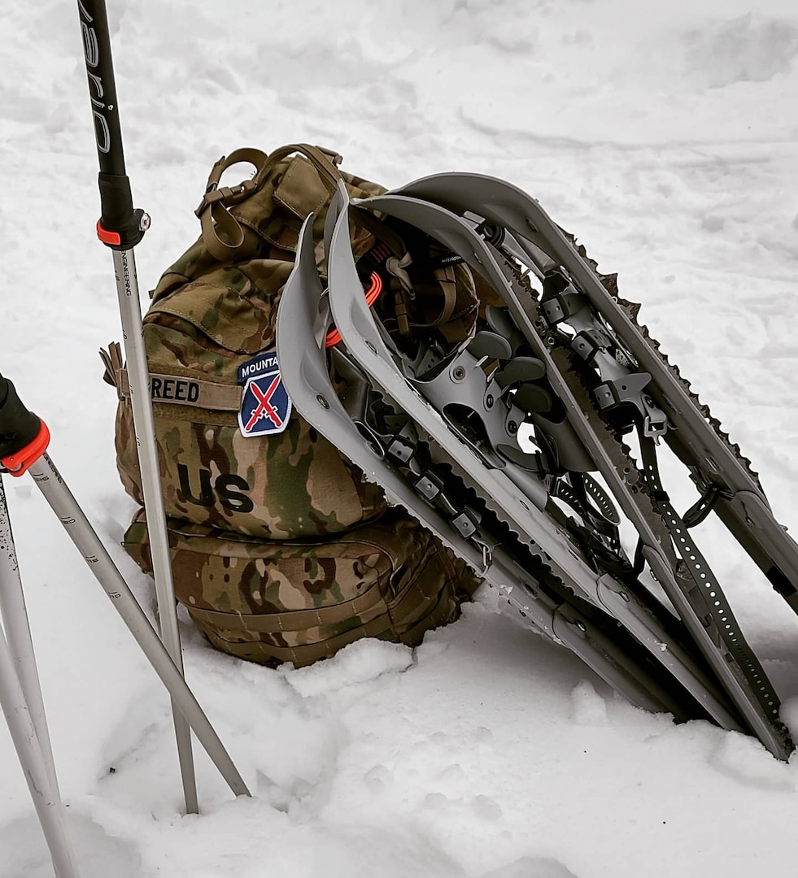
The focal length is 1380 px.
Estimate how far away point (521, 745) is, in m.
1.356
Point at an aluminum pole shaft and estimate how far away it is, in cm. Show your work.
Pixel: (151, 495)
Endpoints: (120, 254), (190, 811)
Span in pixels = sqrt((190 - 120)**2 + (811 - 254)**2) = 561 px
Real span ~ 50.9 cm
Depth = focal length * real span / span in pixels = 1380 * 50.9 / 561 = 125.2 cm
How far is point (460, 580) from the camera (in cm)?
158.8
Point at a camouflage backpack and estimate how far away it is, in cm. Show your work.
Pixel: (260, 453)
Endpoints: (228, 158), (309, 660)
Span in pixels = sqrt((309 - 228)**2 + (660 - 158)**2) = 508 px
Real span ~ 54.2 cm
Depth = focal length * real span / span in pixels = 1380 * 54.2 / 508 = 147.2 cm
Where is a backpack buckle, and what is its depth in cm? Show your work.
Pixel: (225, 195)
Endpoints: (194, 210), (257, 184)
Span in pixels = sqrt((257 - 194)**2 + (210 - 184)**2) = 68 px
Real span ~ 7.5 cm
Depth = focal length * real span / span in pixels = 1380 * 7.5 / 68 = 152.2 cm
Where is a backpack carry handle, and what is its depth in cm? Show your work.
Pixel: (231, 196)
Endpoints: (201, 226), (320, 146)
Span in pixels = sqrt((320 - 201)**2 + (226 - 146)**2) = 143 px
Real span ~ 15.6 cm
Depth = focal length * real span / span in pixels = 1380 * 15.6 / 143 = 150.5 cm
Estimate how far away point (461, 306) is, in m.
1.534
